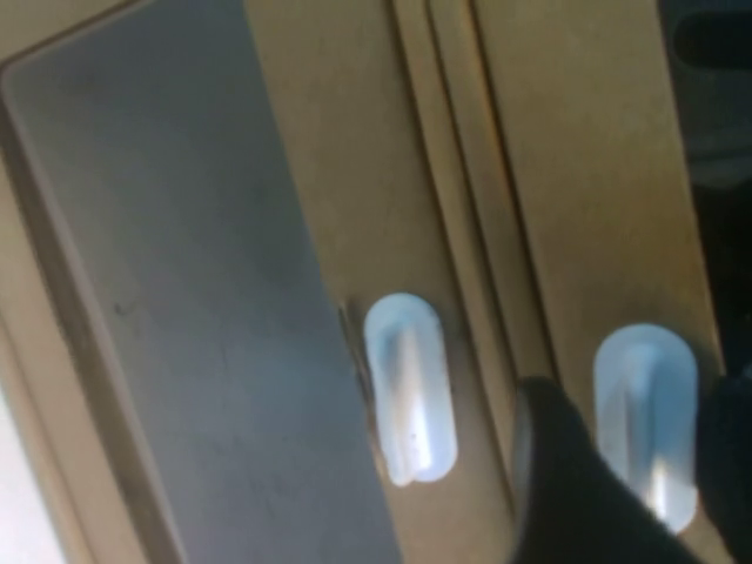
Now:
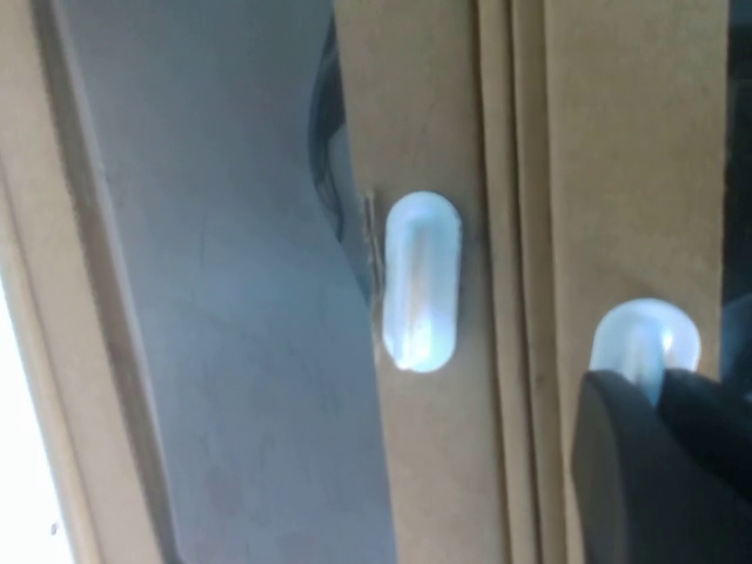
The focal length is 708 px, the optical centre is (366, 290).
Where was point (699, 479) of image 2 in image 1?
on the gripper
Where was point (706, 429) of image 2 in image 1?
on the gripper
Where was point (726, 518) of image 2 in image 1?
on the gripper
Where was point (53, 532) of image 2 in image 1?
out of view
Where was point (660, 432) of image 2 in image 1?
on the gripper
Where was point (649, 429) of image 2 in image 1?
on the gripper
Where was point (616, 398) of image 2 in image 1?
on the gripper
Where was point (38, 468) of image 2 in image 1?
out of view
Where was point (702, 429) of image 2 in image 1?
on the gripper
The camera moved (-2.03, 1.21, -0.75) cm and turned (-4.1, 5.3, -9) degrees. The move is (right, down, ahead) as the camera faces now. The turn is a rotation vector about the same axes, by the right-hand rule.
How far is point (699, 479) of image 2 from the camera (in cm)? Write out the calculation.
Same point in image 1: it moves with the camera, so can't triangulate
Depth ≈ 7.0 cm
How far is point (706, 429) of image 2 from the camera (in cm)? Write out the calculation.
Same point in image 1: it moves with the camera, so can't triangulate
Depth ≈ 9.2 cm
